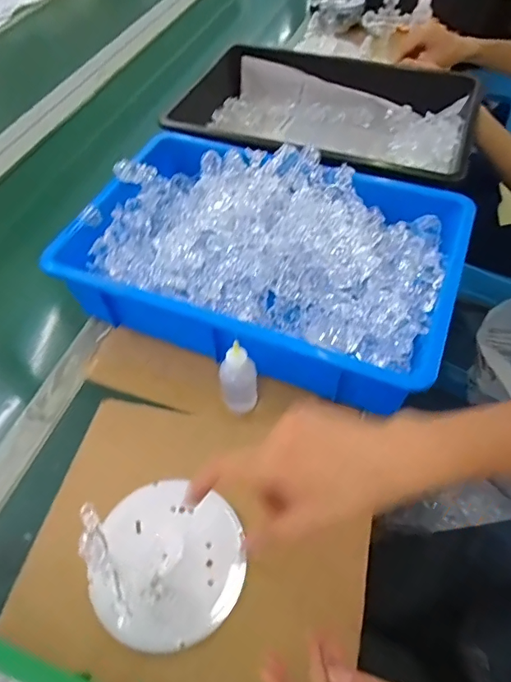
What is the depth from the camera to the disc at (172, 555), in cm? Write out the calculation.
Opposite edges: (165, 479), (164, 653)
Actual size parallel to the image plane ≈ 14.7 cm
Size in the image = √((165 − 164)² + (653 − 479)²) = 174 px
Focal length ≈ 470 px
Distance = focal length × actual size / size in the image = 470 × 14.7 / 174 = 39.7 cm
